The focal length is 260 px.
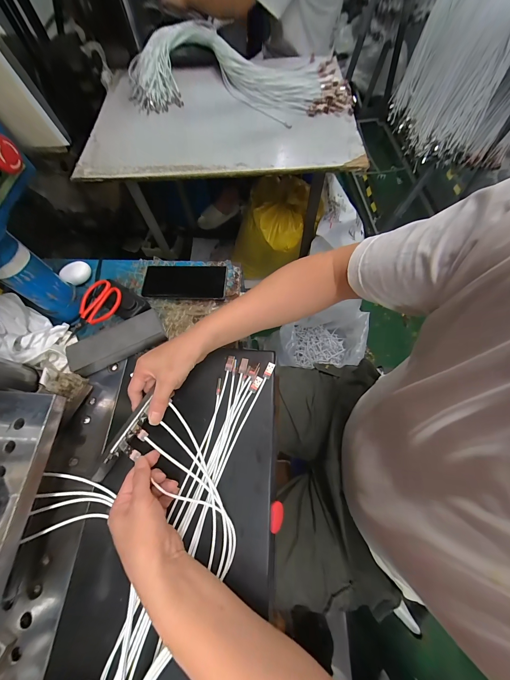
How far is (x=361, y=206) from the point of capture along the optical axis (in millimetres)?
1618

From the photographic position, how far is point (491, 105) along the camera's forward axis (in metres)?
0.922

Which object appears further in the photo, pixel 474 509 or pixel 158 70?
pixel 158 70

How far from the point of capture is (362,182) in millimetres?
1726

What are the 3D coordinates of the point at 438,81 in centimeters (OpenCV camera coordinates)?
(63.0, -88.6, 87.7)

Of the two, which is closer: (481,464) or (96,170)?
(481,464)

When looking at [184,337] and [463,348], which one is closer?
[463,348]

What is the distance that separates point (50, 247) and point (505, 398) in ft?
6.354

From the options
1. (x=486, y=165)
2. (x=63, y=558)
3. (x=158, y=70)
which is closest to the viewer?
(x=63, y=558)

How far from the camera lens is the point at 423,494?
0.878 feet

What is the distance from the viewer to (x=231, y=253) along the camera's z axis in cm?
131.6

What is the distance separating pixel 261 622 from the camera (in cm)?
27.0

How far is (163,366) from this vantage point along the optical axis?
0.360 m

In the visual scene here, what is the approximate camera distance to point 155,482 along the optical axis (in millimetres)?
341

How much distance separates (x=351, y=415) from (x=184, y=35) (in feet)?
4.795

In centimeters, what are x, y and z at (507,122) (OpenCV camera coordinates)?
(91.8, -79.0, 92.7)

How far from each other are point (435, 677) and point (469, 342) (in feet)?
4.508

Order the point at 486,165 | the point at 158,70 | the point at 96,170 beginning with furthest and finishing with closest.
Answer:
the point at 486,165 > the point at 158,70 > the point at 96,170

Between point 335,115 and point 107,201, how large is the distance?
1.179 m

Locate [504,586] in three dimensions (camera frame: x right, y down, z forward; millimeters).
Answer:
(178, 176, 182)

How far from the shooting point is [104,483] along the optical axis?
364 mm

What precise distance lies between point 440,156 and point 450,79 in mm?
225

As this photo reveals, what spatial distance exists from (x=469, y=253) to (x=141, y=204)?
90.4 centimetres
